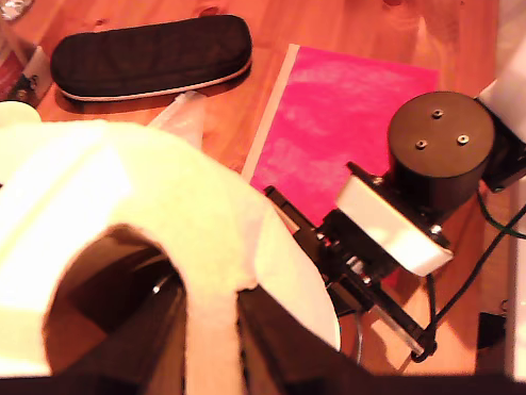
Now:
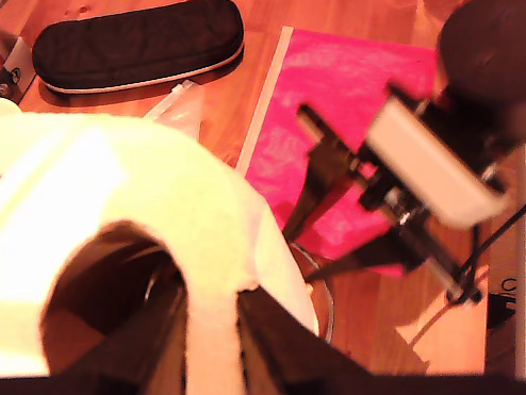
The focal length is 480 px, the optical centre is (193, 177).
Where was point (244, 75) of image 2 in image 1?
[251, 88]
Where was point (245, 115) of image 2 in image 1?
[251, 126]
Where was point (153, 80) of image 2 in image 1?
[164, 90]
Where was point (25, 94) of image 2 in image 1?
[42, 99]
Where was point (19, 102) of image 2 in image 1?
[37, 107]
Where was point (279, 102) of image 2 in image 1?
[284, 115]
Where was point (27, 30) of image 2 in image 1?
[45, 40]
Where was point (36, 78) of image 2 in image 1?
[53, 85]
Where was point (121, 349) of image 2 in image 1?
on the gripper
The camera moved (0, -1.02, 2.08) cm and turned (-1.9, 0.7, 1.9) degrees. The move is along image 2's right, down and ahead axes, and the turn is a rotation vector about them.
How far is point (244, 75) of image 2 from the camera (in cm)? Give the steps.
Match in image 1: (251, 88)
Lens distortion: small
Corrected for the turn = (251, 88) rotated by (1.9, -0.7, -1.9) degrees = (242, 70)
Parallax in y = 70 - 75 = -5 px, too small to triangulate
Depth ≈ 54.3 cm
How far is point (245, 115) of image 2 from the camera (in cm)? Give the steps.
Match in image 1: (251, 126)
Lens distortion: small
Corrected for the turn = (251, 126) rotated by (1.9, -0.7, -1.9) degrees = (243, 108)
Parallax in y = 108 - 115 = -7 px, too small to triangulate
Depth ≈ 51.9 cm
